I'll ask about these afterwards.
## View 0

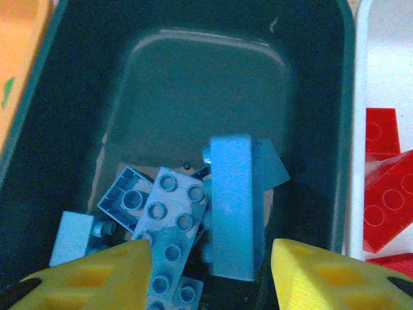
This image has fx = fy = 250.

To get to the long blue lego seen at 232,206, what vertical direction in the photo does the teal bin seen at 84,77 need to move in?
down
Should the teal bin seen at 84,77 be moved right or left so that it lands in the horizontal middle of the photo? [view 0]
right
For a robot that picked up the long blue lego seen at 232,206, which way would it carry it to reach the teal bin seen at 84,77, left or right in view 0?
left
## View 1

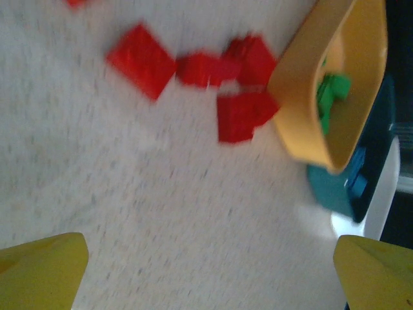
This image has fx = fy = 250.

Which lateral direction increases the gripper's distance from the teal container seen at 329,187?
left
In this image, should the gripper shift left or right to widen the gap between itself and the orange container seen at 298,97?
left
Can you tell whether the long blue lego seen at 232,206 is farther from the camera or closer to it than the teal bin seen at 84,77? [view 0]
closer
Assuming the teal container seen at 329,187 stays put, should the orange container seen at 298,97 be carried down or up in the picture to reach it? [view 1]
down
